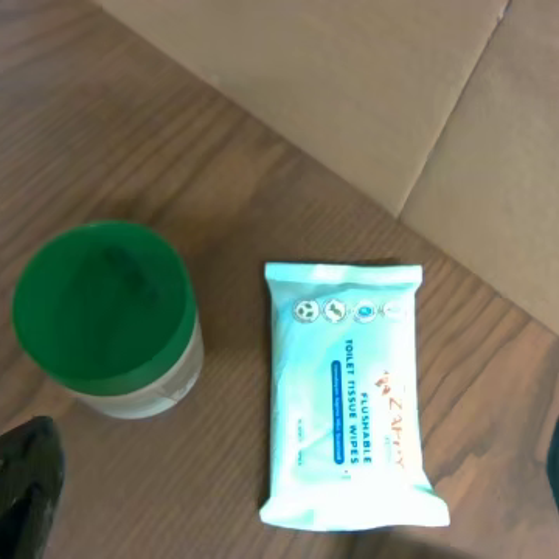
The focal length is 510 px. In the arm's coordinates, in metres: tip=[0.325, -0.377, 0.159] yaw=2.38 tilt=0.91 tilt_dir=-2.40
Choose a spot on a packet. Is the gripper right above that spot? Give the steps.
Packet: pixel (348, 475)
Where the gripper would land: (265, 507)
Gap right in the picture ≈ 0.038 m
Gap up in the picture ≈ 0.014 m
Picture right, in the arm's axes = (cos(yaw), sin(yaw)) = (cos(2.38), sin(2.38)) = (-0.724, 0.690)
Picture up, in the arm's axes = (-sin(yaw), cos(yaw)) = (-0.690, -0.724)
Move = gap right * picture right + gap up * picture up = 0.038 * (-0.724, 0.690) + 0.014 * (-0.690, -0.724) = (-0.037, 0.016) m
Target = tip + move = (0.325, -0.377) + (-0.037, 0.016) = (0.288, -0.361) m
Distance to move = sqrt((-0.037)^2 + 0.016^2) = 0.040 m
Lined up (within 0.02 m)? 0.040 >= 0.02, so no
